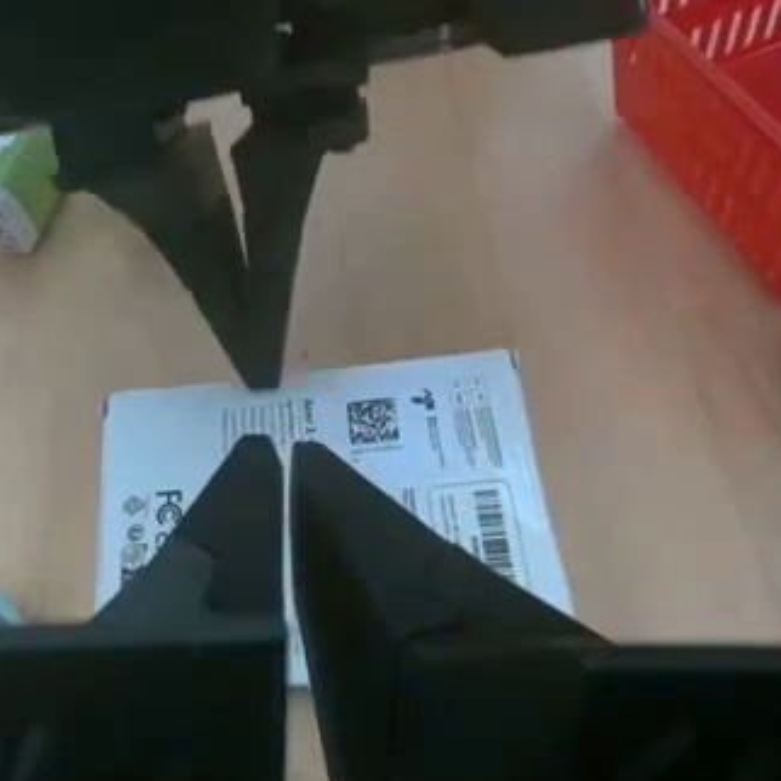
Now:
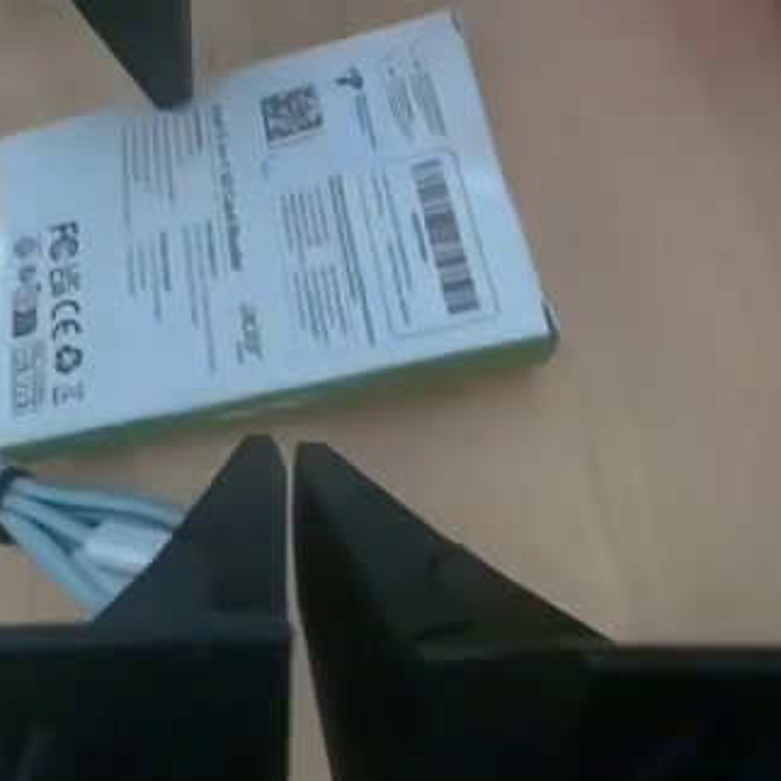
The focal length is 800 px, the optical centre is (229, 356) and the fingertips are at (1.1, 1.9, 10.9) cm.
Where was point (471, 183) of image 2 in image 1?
[523, 517]
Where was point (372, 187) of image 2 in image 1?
[439, 506]
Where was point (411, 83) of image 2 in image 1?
[475, 414]
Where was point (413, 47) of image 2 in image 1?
[478, 379]
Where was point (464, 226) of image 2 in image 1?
[515, 555]
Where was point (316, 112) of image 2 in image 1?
[394, 425]
